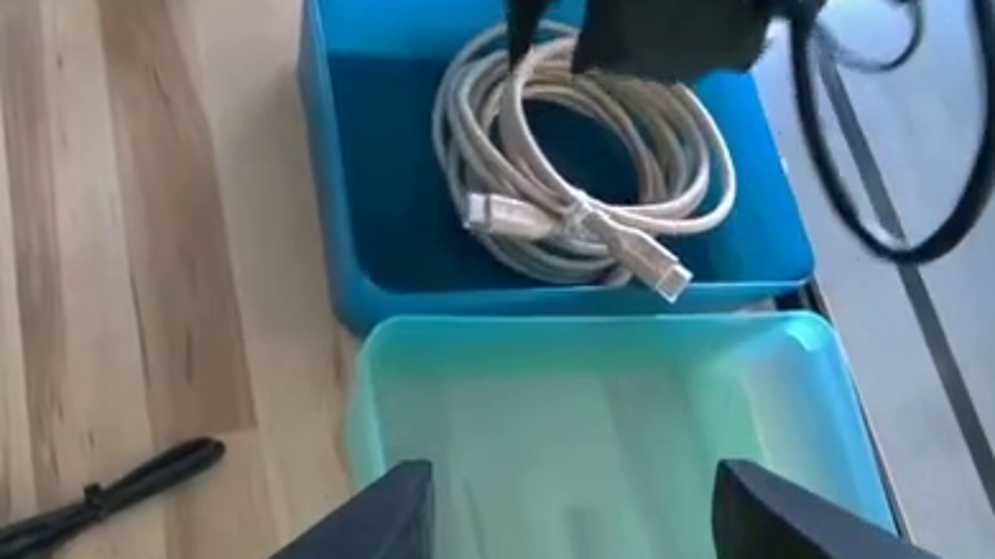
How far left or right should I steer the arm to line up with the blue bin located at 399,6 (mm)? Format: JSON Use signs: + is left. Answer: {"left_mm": 66}
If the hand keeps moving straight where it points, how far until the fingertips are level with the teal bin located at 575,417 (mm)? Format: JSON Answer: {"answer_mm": 290}
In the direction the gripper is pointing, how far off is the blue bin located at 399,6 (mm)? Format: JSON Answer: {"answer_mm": 361}
